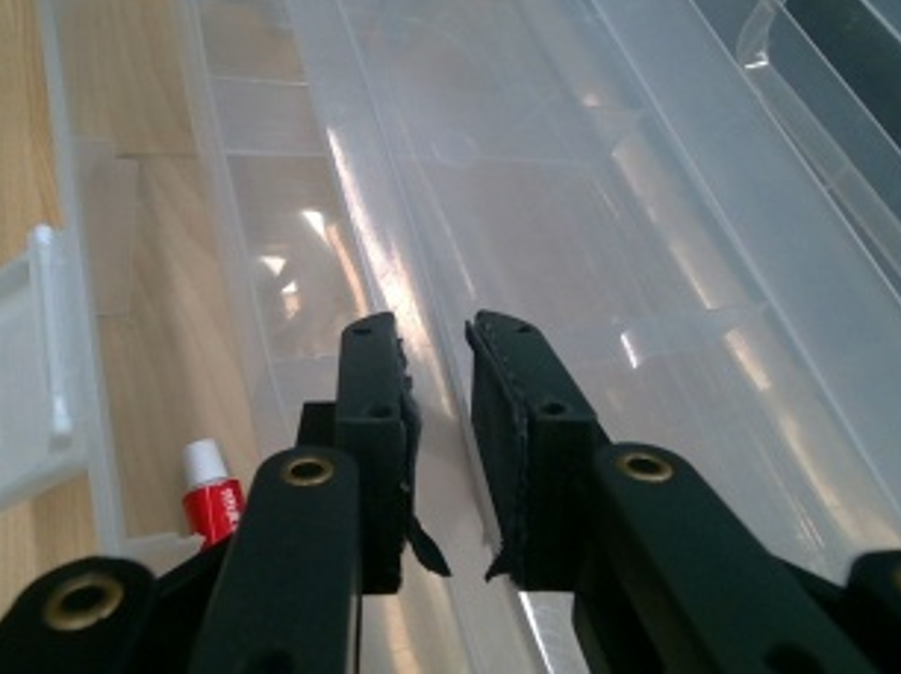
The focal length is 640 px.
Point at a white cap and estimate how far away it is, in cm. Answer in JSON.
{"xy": [201, 457], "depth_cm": 23.4}
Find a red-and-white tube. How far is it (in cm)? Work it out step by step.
Location: (216, 495)
Edges: (185, 502), (232, 479)
Size in the image = sqrt((232 - 185)**2 + (502 - 479)**2) = 52 px
Real size ~ 1.8 cm
Distance from the camera = focal length * real size / size in the image = 640 * 1.8 / 52 = 22.2 cm
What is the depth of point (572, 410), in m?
0.077
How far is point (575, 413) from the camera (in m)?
0.077
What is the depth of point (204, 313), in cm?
28.9
